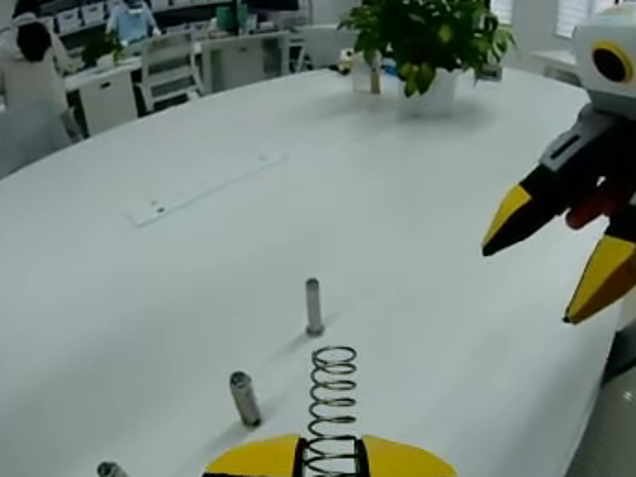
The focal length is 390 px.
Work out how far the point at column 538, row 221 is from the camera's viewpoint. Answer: 22.1 centimeters.
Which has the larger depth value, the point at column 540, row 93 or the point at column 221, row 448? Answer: The point at column 540, row 93.
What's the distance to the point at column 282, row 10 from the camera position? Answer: 578.6 centimeters.
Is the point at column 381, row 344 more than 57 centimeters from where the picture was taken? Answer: Nope.
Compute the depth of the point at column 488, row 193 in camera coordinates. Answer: 56.0 centimeters.
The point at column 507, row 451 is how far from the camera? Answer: 23.5 centimeters.
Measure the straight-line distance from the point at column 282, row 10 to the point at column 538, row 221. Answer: 679.6 centimeters.
